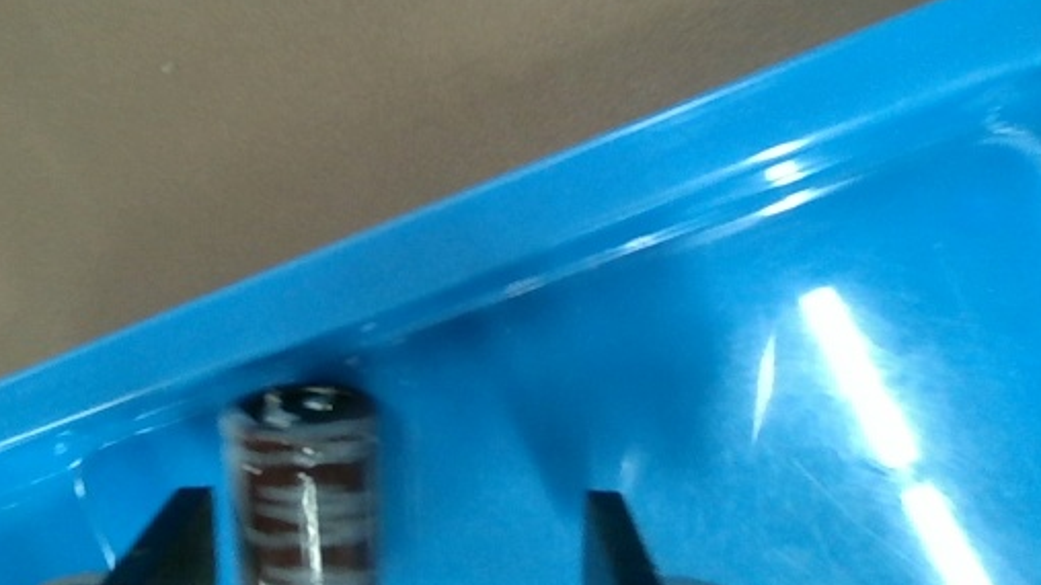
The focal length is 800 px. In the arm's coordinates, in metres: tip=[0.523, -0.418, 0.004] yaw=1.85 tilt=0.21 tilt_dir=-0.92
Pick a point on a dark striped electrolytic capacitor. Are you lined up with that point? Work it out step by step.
Dark striped electrolytic capacitor: at (309, 516)
Spot straight below the gripper: (407, 527)
Gap right in the image ~ -0.014 m
Gap up in the image ~ 0.013 m
Image right, in the arm's axes = (cos(yaw), sin(yaw)) = (cos(1.85), sin(1.85)) = (-0.276, 0.961)
Image up, in the arm's axes = (-sin(yaw), cos(yaw)) = (-0.961, -0.276)
Move = gap right * image right + gap up * image up = -0.014 * (-0.276, 0.961) + 0.013 * (-0.961, -0.276) = (-0.009, -0.017) m
Target = tip + move = (0.523, -0.418) + (-0.009, -0.017) = (0.514, -0.435) m
Length of the move = sqrt((-0.009)**2 + (-0.017)**2) = 0.019 m
Lined up (within 0.02 m)? 0.019 < 0.02, so yes
